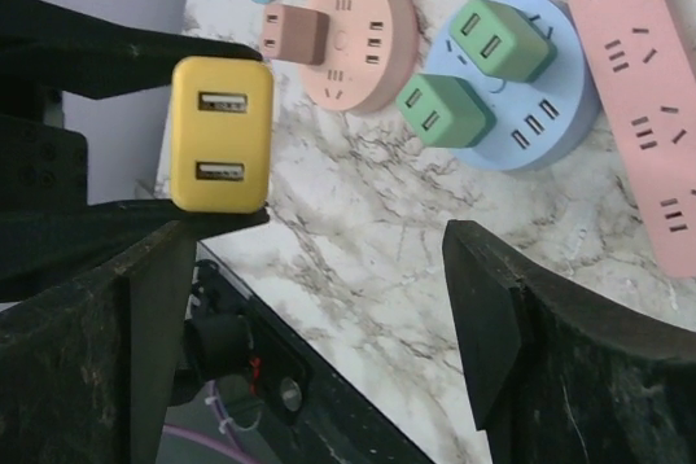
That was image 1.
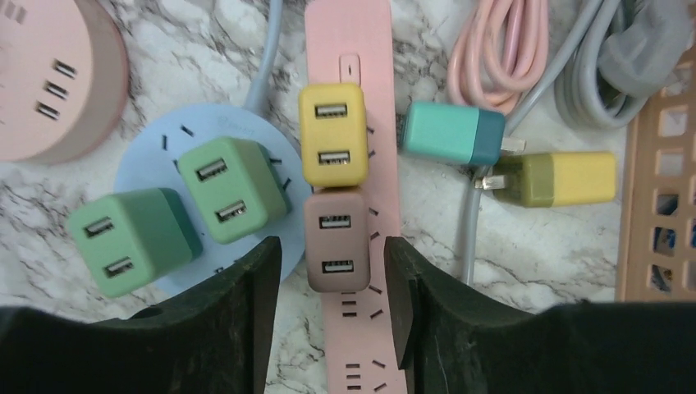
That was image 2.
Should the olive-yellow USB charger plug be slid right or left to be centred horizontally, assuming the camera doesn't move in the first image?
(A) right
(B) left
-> A
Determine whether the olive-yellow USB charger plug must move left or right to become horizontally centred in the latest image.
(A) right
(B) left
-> B
